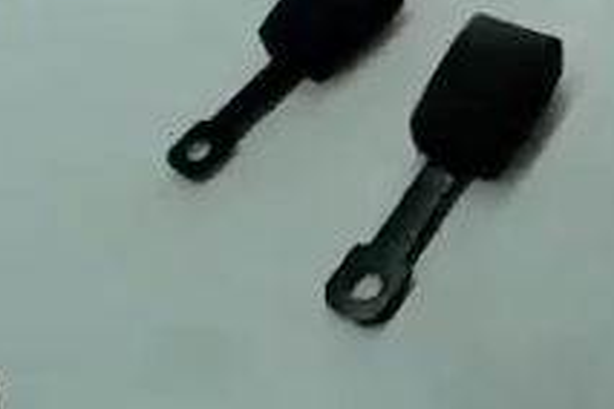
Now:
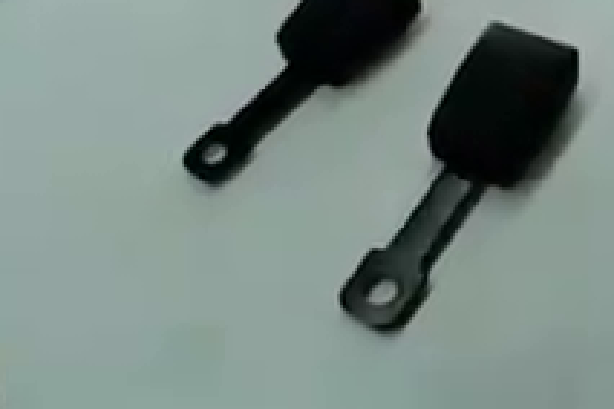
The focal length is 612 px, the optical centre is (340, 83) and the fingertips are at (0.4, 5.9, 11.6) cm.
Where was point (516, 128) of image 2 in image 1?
[499, 120]
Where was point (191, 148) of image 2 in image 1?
[175, 145]
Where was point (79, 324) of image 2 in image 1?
[69, 321]
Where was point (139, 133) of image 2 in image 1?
[125, 129]
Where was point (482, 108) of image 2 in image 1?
[465, 99]
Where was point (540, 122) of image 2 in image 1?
[524, 113]
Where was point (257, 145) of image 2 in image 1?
[241, 140]
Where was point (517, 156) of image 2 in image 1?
[501, 148]
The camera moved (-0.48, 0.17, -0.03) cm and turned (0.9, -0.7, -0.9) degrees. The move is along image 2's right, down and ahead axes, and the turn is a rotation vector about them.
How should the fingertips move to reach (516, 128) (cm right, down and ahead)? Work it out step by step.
In image 1: (499, 120)
Lens distortion: too large to triangulate
Depth by eye ≈ 25.1 cm
Right of the camera ≈ 7.4 cm
Down from the camera ≈ 1.9 cm
Offset = (right, down, depth) - fingertips = (7.4, 1.9, 25.1) - (0.4, 5.9, 11.6) = (7.0, -4.0, 13.5) cm
Between the fingers? no
